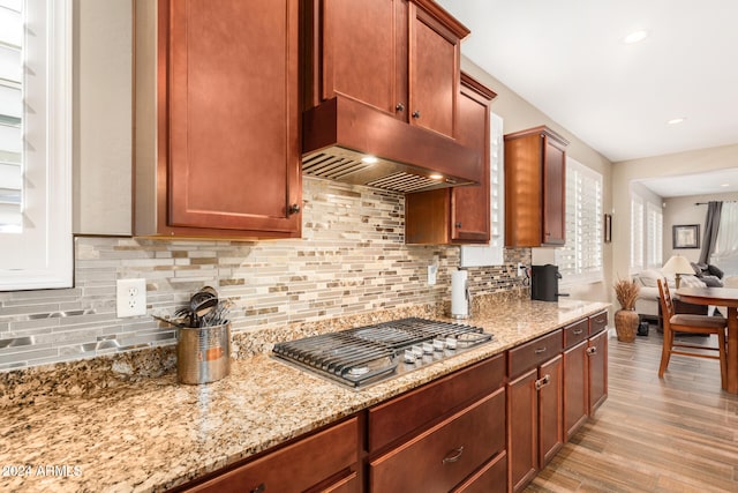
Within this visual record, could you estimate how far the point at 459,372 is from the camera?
1458mm

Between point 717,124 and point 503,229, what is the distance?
334 centimetres

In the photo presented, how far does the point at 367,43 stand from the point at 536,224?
2059 millimetres

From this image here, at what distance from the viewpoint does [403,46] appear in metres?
1.63

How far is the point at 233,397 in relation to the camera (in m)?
1.08

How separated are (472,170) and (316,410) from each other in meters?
1.31

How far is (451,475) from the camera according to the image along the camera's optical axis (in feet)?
4.68

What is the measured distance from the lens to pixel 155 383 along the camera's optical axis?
1.18m

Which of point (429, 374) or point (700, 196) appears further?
point (700, 196)

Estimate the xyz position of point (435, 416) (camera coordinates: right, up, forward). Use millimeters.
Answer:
(236, -605, 1348)

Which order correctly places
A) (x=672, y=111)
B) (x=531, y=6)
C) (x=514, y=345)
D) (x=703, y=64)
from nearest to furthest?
(x=514, y=345) < (x=531, y=6) < (x=703, y=64) < (x=672, y=111)

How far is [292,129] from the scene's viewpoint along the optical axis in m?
1.29

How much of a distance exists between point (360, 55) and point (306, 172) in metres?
0.53

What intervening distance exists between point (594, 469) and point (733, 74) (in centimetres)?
329

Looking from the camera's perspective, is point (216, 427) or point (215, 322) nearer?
point (216, 427)

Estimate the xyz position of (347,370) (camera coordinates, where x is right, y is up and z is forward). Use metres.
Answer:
(-0.07, -0.40, 1.22)

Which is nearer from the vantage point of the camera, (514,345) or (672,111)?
(514,345)

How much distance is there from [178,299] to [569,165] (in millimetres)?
4565

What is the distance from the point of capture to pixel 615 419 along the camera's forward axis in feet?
9.42

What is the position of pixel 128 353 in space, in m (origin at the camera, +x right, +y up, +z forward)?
(-0.76, -0.34, 1.20)

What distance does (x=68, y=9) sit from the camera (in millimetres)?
1107

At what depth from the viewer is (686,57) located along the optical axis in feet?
9.27

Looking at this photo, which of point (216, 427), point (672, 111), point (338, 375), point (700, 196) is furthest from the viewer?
point (700, 196)
